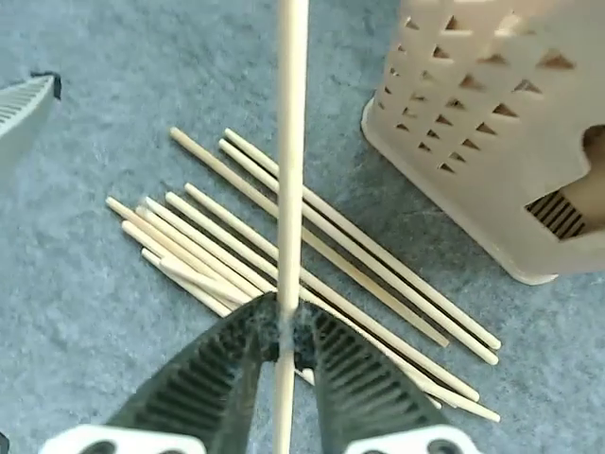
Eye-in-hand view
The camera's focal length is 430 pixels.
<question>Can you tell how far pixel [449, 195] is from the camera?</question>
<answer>23.4cm</answer>
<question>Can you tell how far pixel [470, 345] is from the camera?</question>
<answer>22.9cm</answer>
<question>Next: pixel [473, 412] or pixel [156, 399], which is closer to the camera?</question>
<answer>Pixel [156, 399]</answer>
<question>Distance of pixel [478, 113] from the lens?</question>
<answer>16.3cm</answer>
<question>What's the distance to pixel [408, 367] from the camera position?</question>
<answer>22.6cm</answer>
